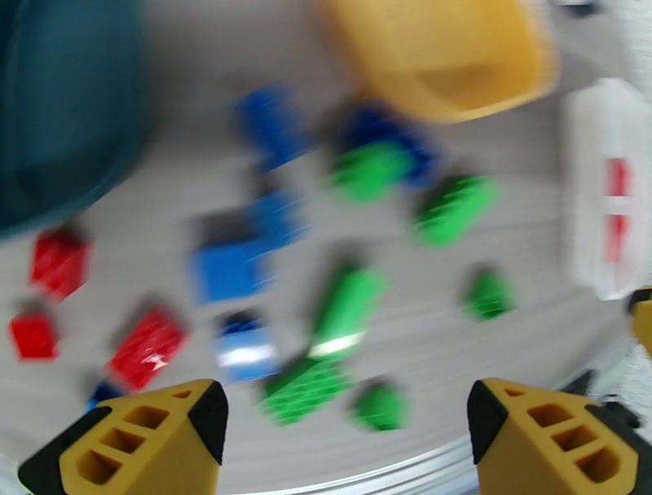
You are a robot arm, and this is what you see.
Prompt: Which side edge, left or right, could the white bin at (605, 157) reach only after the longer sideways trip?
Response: left

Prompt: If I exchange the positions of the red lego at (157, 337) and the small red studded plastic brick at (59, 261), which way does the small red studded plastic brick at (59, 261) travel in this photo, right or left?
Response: right

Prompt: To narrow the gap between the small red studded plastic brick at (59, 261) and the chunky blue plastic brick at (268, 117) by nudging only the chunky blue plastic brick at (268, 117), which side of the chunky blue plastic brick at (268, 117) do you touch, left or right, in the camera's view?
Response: right

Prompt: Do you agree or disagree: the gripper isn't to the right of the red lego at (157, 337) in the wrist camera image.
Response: disagree

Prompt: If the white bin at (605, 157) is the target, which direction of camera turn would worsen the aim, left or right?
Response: left

